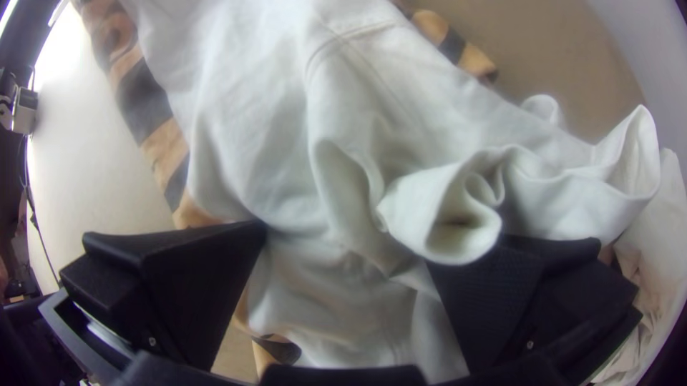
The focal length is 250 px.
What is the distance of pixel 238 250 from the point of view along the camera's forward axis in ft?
0.263

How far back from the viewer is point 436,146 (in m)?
0.081

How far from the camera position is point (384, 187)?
0.078 meters

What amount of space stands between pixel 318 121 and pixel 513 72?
95 mm

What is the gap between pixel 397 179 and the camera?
0.257 feet

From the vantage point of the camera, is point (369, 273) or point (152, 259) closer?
point (152, 259)

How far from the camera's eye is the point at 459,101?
0.078 metres

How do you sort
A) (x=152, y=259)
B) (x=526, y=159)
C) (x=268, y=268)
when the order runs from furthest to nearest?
(x=268, y=268)
(x=526, y=159)
(x=152, y=259)

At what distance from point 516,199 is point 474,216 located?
2.3 centimetres

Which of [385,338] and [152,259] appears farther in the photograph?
[385,338]

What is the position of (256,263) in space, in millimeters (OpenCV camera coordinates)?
(-36, 41, 92)

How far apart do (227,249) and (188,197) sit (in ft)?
0.112

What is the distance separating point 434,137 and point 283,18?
76 millimetres

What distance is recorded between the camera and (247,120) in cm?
8.6

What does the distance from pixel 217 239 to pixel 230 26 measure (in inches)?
3.58

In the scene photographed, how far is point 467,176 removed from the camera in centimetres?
6.7

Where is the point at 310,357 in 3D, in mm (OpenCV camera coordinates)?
(-16, 89, 86)

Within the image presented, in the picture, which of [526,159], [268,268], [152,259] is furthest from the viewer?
[268,268]

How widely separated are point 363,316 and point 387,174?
59 millimetres

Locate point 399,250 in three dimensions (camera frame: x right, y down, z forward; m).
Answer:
(0.020, 0.031, 0.083)

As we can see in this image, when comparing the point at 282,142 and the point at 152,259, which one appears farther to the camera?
the point at 282,142

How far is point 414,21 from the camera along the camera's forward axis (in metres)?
0.087

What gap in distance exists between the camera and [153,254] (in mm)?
41
